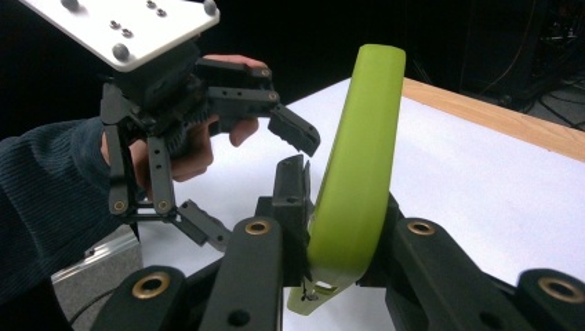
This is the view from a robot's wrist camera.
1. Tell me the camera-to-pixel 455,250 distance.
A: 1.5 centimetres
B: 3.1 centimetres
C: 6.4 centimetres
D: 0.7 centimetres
C
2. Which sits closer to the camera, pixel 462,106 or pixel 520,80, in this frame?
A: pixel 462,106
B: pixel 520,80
A
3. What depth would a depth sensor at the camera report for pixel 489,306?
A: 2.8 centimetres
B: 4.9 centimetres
B
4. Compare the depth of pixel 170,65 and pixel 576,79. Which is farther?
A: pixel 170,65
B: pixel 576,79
B
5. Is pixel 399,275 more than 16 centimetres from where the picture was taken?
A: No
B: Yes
A
